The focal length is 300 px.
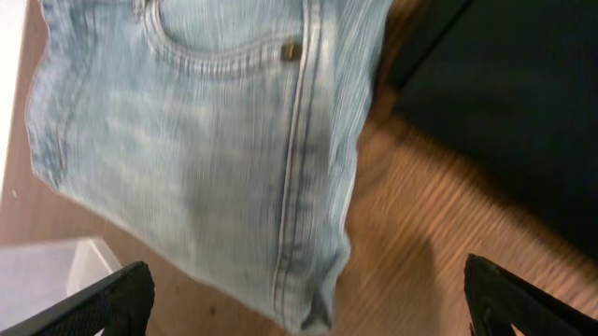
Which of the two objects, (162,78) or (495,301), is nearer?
(495,301)

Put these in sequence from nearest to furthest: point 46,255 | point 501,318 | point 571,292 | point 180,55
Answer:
1. point 501,318
2. point 571,292
3. point 180,55
4. point 46,255

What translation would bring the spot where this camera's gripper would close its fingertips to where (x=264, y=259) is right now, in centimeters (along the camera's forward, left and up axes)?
(2.6, 1.2, -0.2)

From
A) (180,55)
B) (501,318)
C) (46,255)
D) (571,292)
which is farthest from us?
(46,255)

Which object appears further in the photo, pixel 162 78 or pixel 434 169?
pixel 162 78

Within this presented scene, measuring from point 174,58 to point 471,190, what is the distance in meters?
0.151

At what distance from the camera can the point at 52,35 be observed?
19.6 centimetres

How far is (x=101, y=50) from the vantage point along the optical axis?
191mm

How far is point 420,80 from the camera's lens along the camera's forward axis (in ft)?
0.304

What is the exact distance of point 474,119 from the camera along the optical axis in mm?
89

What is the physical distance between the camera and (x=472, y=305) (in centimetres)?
8.9

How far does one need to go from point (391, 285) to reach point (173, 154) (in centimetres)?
12.2

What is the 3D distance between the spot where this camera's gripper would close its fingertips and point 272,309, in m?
0.038

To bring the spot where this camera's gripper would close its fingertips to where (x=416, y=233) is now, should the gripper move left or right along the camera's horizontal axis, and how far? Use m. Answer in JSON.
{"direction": "right", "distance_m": 0.049}

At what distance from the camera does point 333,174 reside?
0.119 meters

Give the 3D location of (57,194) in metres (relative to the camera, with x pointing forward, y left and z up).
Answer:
(0.307, 0.244, -0.028)

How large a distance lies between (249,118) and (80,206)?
245 mm

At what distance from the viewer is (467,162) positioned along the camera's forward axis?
0.372 ft

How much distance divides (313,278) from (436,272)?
0.049 metres

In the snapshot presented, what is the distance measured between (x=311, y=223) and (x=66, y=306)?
7.4cm

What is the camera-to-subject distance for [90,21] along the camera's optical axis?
190 mm

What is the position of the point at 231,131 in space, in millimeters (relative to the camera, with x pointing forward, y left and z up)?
(133, 29, 16)

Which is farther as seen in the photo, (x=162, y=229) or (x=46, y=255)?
(x=46, y=255)

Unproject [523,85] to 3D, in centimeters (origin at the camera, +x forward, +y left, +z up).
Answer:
(8.0, -6.1, 2.2)

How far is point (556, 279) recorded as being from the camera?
0.101 meters

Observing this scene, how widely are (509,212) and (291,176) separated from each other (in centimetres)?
7.9

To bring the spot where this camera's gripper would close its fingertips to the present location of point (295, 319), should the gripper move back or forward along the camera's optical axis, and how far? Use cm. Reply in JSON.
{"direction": "forward", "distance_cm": 2.4}
